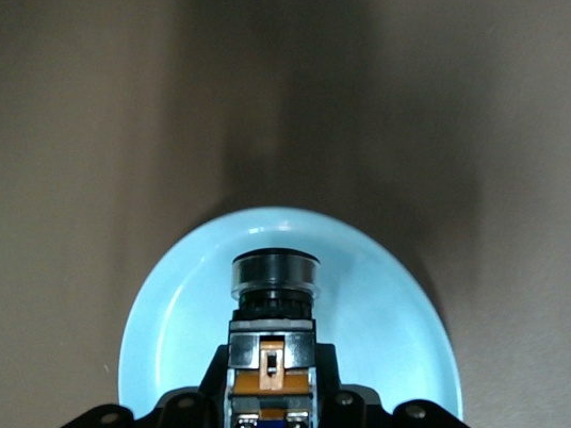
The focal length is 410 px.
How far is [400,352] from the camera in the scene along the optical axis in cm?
19.8

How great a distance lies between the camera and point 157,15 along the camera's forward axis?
0.891ft

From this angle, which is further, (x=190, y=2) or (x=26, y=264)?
(x=26, y=264)

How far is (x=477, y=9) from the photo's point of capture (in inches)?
7.85

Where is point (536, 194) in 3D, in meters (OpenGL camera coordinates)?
(0.116, 0.009, -0.184)

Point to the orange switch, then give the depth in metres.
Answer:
[270,349], 0.142 metres

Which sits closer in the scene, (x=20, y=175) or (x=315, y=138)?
(x=315, y=138)

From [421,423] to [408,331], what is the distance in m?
0.097

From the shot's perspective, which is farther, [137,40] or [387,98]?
[137,40]

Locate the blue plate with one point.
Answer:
[173, 316]

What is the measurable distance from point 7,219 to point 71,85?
10.9cm

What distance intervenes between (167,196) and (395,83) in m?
0.149

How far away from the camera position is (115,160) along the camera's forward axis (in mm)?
275

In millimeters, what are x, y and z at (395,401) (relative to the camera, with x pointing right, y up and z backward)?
(54, -91, -197)

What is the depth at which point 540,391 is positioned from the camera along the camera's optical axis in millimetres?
178

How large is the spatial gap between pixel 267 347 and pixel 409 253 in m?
0.095

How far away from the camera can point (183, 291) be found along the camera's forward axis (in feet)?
0.797

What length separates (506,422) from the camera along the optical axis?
0.182 meters

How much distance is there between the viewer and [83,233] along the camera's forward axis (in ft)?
0.920
